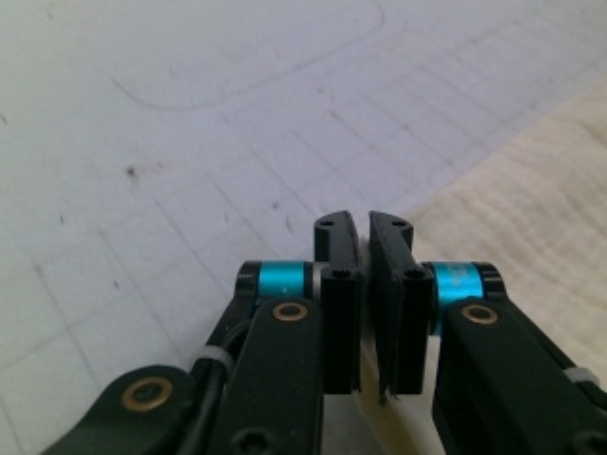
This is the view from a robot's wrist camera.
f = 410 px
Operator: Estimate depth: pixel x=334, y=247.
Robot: around 3.5 in
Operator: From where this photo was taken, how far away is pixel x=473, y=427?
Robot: around 2.5 in
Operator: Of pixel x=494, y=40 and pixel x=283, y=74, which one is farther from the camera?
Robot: pixel x=494, y=40
